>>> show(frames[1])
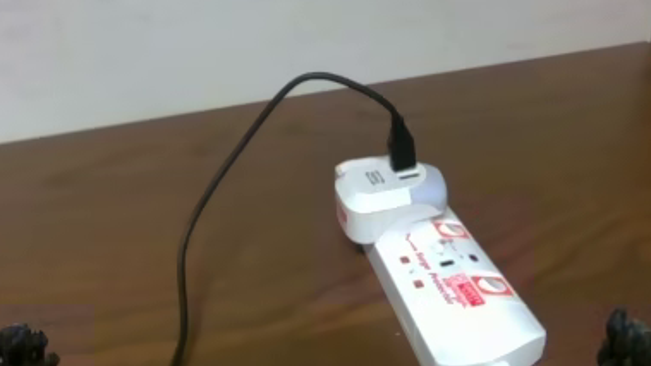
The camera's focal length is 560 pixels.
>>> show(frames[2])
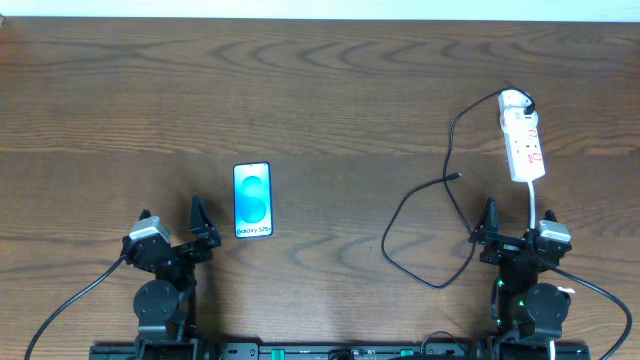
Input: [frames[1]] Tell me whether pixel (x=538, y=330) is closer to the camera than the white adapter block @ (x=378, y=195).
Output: Yes.
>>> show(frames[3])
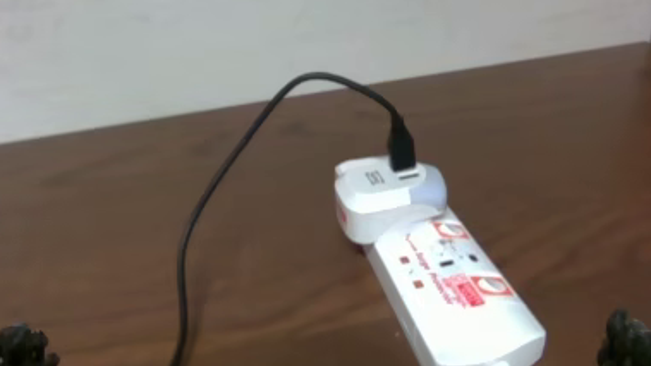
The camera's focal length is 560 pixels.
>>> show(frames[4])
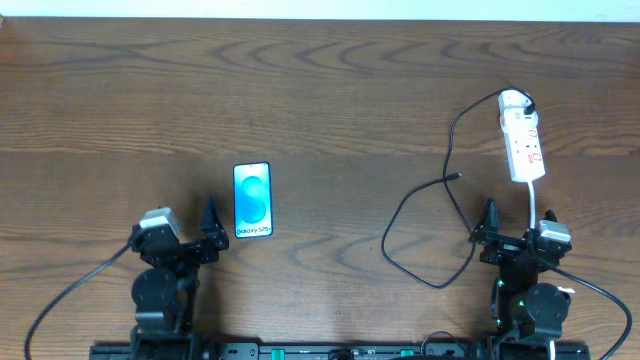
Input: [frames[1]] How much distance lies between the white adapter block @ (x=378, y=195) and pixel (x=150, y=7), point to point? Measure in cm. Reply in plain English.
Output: As the crow flies, the white adapter block @ (x=378, y=195) to pixel (x=150, y=7) is 32.9 cm.
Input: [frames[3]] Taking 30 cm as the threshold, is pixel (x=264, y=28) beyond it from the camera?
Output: Yes.
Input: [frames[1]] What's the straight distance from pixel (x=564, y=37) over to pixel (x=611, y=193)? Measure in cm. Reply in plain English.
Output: The estimated distance from pixel (x=611, y=193) to pixel (x=564, y=37) is 30.5 cm.
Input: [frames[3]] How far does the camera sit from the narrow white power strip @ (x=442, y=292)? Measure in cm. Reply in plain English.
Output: The narrow white power strip @ (x=442, y=292) sits 30.9 cm from the camera.
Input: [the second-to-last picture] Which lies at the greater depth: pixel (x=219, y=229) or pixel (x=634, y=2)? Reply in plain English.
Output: Ranking pixel (x=219, y=229) and pixel (x=634, y=2) by depth, the farther comes out as pixel (x=634, y=2).
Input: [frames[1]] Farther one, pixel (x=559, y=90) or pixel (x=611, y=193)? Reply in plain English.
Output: Seen from the camera, of pixel (x=559, y=90) and pixel (x=611, y=193) the further one is pixel (x=559, y=90).
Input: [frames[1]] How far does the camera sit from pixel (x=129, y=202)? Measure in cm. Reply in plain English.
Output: Pixel (x=129, y=202) has a depth from the camera of 46.6 cm.
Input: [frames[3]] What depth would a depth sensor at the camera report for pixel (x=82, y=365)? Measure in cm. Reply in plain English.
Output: The camera sees pixel (x=82, y=365) at a depth of 32.0 cm.
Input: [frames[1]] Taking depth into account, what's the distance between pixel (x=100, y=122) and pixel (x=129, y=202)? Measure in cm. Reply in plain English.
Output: Measured in 3D, the distance from pixel (x=100, y=122) to pixel (x=129, y=202) is 15.8 cm.
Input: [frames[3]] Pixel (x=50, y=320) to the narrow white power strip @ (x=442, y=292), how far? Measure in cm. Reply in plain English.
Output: The distance of pixel (x=50, y=320) from the narrow white power strip @ (x=442, y=292) is about 24.6 cm.
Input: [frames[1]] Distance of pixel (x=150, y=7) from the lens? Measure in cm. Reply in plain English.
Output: The depth at pixel (x=150, y=7) is 53.6 cm.
